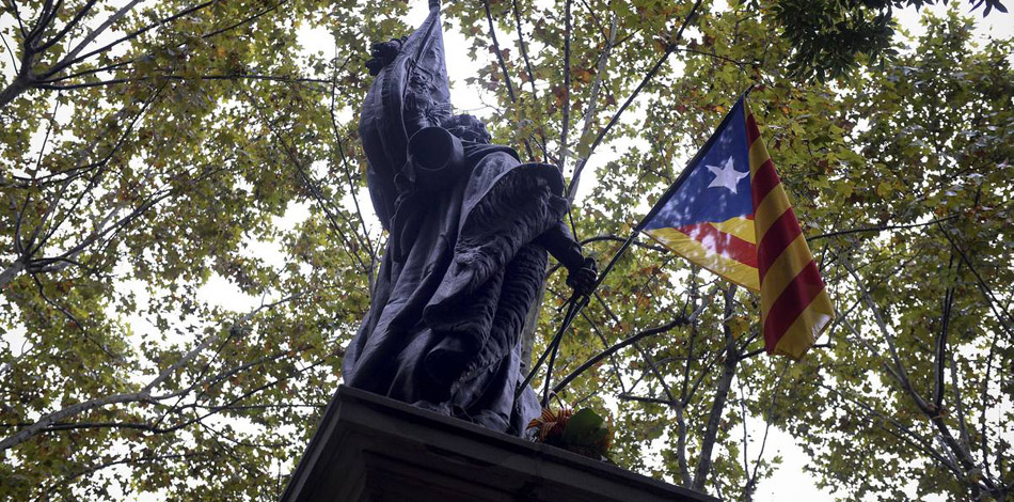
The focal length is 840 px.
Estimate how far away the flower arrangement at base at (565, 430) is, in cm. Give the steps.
Opposite edges: (529, 422), (610, 447)
Actual size ≈ 33.2 cm
Size in the image = √((610 − 529)² + (447 − 422)²) = 85 px
Distance = focal length × actual size ÷ size in the image = 840 × 33.2 ÷ 85 = 328.1 cm
